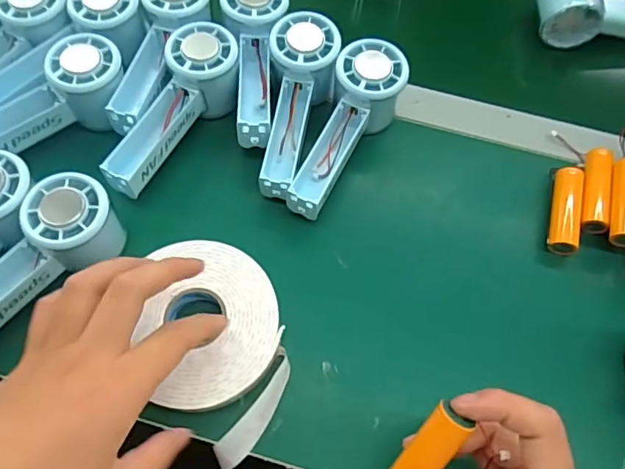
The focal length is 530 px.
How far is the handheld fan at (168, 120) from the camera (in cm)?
42.7
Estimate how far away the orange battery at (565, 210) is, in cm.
42.4
